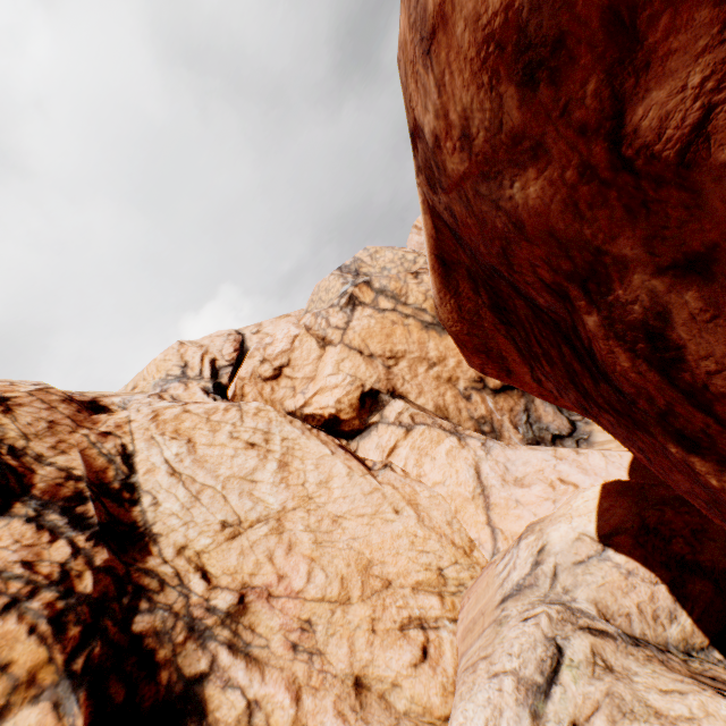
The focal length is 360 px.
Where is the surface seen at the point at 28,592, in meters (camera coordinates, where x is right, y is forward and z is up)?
(-8.51, 9.25, -5.85)

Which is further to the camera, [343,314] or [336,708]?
[343,314]

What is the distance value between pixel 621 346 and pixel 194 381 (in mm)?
25441

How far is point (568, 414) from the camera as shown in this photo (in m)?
23.4

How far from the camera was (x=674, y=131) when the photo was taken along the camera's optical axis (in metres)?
1.24

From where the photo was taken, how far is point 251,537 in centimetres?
1413

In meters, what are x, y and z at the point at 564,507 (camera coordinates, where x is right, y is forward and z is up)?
(5.73, 10.33, -4.12)

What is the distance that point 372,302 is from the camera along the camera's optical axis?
2528 cm

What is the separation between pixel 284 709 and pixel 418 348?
59.3ft

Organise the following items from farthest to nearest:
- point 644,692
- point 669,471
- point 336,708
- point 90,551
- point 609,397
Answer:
point 90,551 → point 336,708 → point 644,692 → point 669,471 → point 609,397

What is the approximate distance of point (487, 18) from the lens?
1.49m

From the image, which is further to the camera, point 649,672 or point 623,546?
point 623,546

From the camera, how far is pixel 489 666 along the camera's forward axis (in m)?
7.74

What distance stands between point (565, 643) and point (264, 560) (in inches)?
380

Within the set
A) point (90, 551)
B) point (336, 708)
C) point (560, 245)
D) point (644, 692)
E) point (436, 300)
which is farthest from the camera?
point (90, 551)

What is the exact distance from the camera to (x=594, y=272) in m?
2.03

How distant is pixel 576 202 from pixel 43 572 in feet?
46.9

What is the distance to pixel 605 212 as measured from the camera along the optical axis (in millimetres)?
1688

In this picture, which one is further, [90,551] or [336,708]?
[90,551]

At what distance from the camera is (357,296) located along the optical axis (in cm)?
2539

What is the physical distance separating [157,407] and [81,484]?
6.44m

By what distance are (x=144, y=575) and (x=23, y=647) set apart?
304 centimetres

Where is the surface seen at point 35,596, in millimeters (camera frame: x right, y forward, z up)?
(-8325, 9234, -5930)
